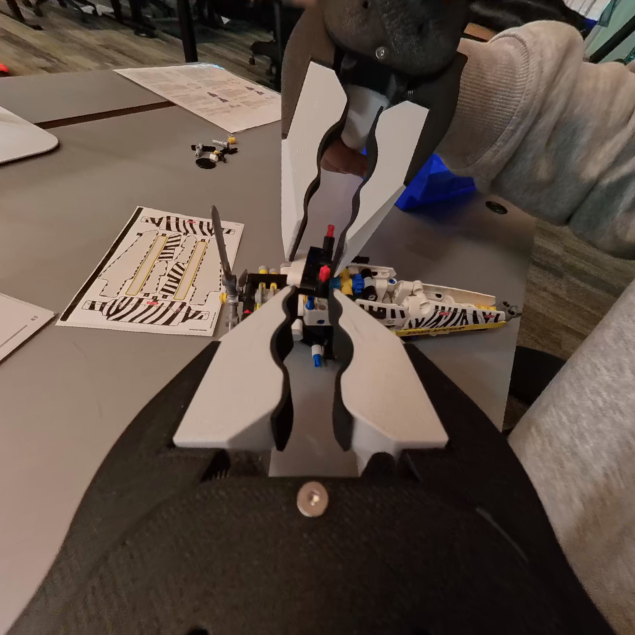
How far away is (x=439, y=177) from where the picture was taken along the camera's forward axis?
316 mm

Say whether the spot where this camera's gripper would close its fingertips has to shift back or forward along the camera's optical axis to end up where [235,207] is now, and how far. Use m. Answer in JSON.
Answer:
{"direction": "forward", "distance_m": 0.148}

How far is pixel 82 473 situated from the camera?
0.140 m

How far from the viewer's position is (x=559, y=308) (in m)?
1.449

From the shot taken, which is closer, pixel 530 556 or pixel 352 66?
pixel 530 556

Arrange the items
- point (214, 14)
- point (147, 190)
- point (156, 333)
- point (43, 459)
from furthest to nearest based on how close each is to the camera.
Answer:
point (214, 14)
point (147, 190)
point (156, 333)
point (43, 459)

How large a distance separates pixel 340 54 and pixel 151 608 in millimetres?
214

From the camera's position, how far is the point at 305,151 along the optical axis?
0.144 meters

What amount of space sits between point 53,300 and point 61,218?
0.101 meters

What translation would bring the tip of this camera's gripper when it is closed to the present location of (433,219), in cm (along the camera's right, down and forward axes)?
(15.8, -11.9, 20.9)

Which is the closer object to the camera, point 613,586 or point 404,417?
point 404,417

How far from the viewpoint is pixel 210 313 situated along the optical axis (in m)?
0.211

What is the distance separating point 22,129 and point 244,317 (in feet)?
1.285

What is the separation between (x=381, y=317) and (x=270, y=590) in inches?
5.72

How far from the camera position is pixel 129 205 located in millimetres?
271

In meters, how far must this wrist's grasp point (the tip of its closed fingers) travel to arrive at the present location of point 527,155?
0.226

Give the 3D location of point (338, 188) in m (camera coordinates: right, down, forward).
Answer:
(0.029, -0.177, 0.366)

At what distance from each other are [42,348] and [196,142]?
13.08 inches

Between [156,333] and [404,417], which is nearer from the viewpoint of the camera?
[404,417]

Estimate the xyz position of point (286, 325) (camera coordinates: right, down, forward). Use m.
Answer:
(-0.012, 0.003, 0.104)

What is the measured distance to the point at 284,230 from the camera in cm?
15.4

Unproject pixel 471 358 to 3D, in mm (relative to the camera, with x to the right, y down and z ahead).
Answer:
(133, 35, 231)

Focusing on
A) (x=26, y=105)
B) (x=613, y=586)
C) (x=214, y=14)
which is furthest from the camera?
(x=214, y=14)

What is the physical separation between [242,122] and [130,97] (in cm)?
17.5

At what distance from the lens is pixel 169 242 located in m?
0.250

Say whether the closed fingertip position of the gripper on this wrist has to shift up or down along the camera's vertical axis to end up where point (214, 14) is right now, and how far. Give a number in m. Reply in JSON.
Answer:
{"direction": "up", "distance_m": 4.314}

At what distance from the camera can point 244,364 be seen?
0.086 meters
